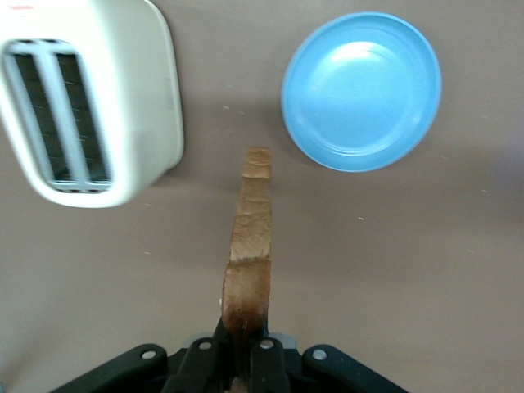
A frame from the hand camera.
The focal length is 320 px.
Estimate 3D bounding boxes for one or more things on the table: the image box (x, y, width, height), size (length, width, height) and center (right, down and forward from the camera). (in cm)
1. blue plate: [282, 12, 159, 160], [19.5, 19.4, 2.1], [12.7, -13.0, 42.1] cm

